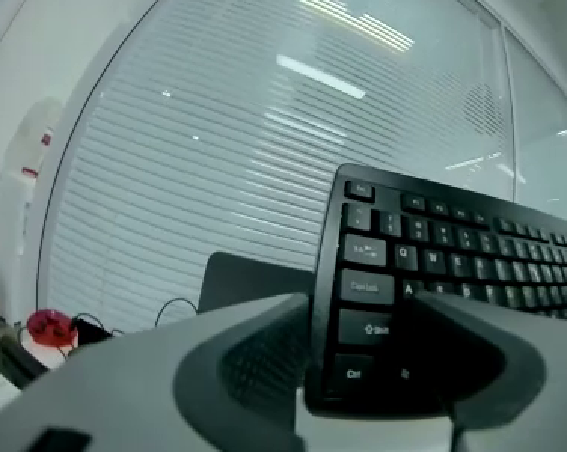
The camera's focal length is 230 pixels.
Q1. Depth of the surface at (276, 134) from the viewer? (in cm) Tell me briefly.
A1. The range from the camera to the surface at (276, 134) is 44.3 cm.

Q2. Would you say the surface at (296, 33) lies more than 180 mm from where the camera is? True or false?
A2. True

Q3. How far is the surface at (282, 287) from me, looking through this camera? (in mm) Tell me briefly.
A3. Seen from the camera, the surface at (282, 287) lies at a depth of 414 mm.

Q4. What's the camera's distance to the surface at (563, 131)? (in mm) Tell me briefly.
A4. The surface at (563, 131) sits 571 mm from the camera.

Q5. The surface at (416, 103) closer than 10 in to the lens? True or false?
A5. False

